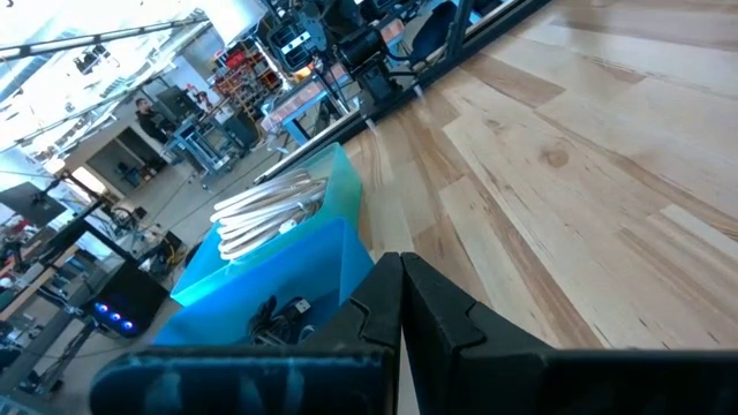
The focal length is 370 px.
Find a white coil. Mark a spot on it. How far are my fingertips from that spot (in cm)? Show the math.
Where the fingertips would meet: at (406, 276), depth ≈ 11.0 cm
White coil: at (283, 201), depth ≈ 45.6 cm
Ahead = object depth - fingertip depth = 45.6 - 11.0 = 34.6 cm
Right of the fingertips ≈ -11.8 cm
Down from the fingertips ≈ -3.1 cm
Distance = sqrt(ahead^2 + right^2 + down^2) = sqrt(34.6^2 + (-11.8)^2 + (-3.1)^2) = 36.7 cm
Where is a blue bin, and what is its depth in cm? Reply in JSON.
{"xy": [316, 271], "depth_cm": 38.8}
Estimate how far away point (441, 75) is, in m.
0.72
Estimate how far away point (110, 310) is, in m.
3.02
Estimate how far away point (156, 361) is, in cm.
3.4
